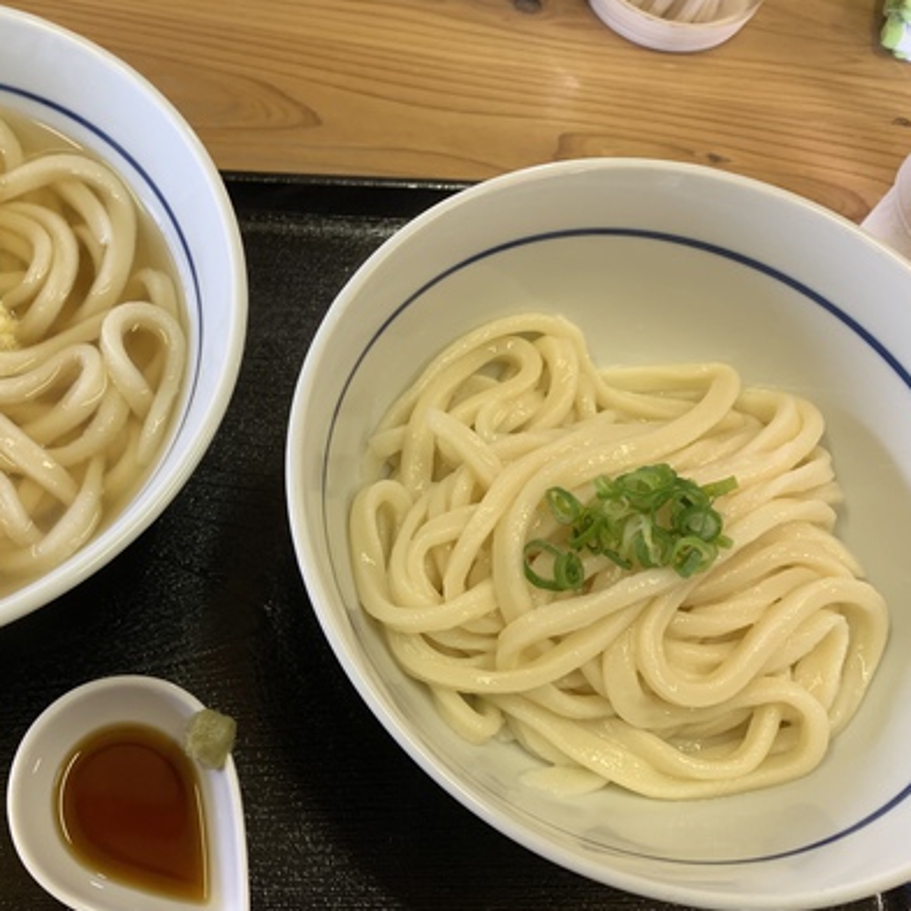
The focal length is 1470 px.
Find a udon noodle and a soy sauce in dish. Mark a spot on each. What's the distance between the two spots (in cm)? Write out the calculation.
Udon noodle: pixel (624, 627), depth ~ 43.1 cm
Soy sauce in dish: pixel (135, 812), depth ~ 42.5 cm
Offset in the image plane ~ 15.3 cm
Depth offset = 43.1 - 42.5 = 0.6 cm
Distance = sqrt(offset in the image plane**2 + depth offset**2) = sqrt(15.3**2 + 0.6**2) = 15.3 cm
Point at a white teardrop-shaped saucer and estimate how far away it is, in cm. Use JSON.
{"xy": [93, 884], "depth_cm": 41.0}
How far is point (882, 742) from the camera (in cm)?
42.4
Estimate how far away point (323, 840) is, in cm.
42.7
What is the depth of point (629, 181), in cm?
45.1
